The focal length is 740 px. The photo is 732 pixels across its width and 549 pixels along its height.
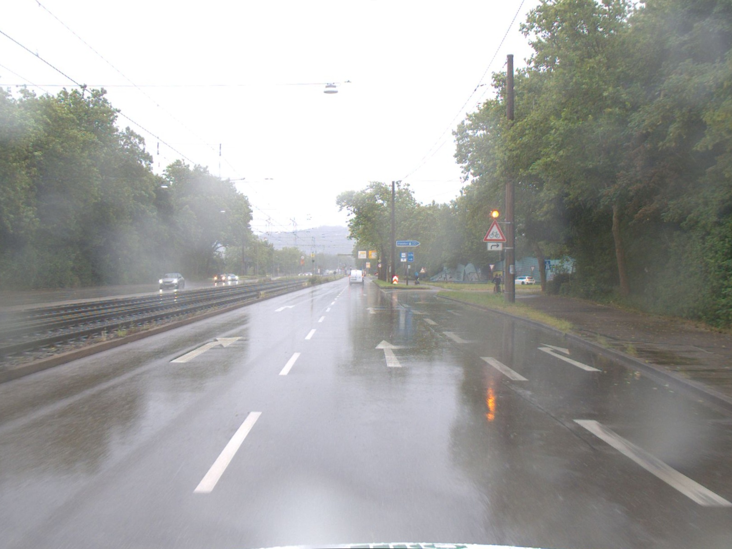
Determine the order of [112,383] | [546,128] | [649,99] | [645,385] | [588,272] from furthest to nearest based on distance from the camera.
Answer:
1. [588,272]
2. [546,128]
3. [649,99]
4. [645,385]
5. [112,383]

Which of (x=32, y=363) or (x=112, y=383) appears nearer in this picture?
(x=112, y=383)

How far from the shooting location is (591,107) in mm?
29317

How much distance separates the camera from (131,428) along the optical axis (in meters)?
7.43

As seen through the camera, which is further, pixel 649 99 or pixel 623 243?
pixel 623 243

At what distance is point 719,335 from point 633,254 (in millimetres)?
18207

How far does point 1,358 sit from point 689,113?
2080cm

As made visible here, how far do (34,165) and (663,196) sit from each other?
50.1 meters

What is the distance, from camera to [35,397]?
29.8 feet

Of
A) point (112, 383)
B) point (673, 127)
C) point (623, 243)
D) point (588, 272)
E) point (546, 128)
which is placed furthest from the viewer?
point (588, 272)

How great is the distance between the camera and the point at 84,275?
2771 inches

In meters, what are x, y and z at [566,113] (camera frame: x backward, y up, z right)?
(-28.42, 5.92, 7.73)

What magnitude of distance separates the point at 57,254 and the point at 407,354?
115 ft

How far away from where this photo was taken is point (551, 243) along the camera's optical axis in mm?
60312

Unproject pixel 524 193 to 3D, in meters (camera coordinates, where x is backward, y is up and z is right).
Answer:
(-47.48, 4.99, 10.23)

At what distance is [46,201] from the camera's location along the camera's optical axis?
6103 centimetres

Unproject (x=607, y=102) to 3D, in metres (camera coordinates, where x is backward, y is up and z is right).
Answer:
(-28.82, 6.43, 9.44)

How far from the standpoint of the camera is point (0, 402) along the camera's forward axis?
8909 mm

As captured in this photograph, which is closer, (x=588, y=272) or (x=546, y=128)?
(x=546, y=128)

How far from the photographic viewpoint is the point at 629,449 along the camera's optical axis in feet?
22.5

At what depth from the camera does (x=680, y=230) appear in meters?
25.6

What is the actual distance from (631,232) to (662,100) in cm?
654

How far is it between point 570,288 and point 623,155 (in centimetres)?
2275
